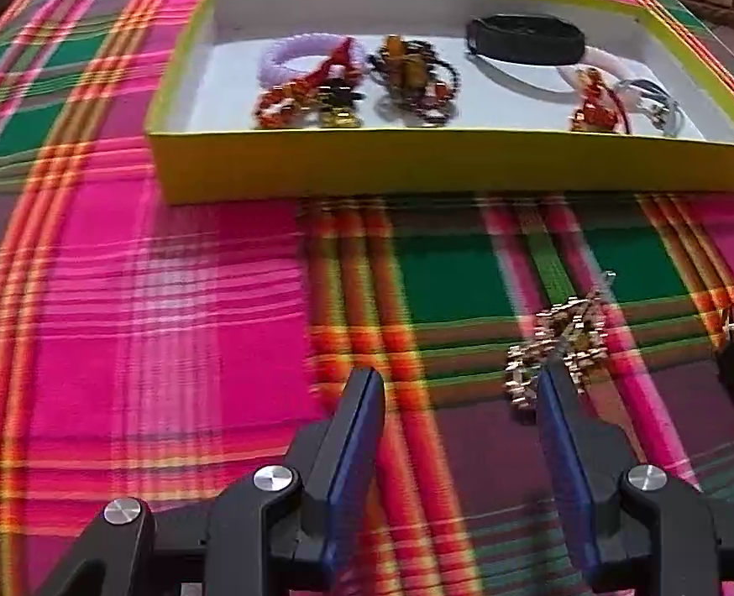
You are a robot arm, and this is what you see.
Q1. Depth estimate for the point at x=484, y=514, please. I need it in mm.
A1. 131 mm.

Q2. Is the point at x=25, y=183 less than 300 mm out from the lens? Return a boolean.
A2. True

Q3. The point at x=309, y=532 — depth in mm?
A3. 77 mm.

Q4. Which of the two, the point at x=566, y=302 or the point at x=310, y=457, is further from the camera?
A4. The point at x=566, y=302.

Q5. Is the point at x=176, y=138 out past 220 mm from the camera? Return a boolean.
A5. False

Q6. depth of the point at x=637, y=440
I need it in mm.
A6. 142 mm.

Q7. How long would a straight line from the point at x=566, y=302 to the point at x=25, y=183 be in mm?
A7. 232 mm.

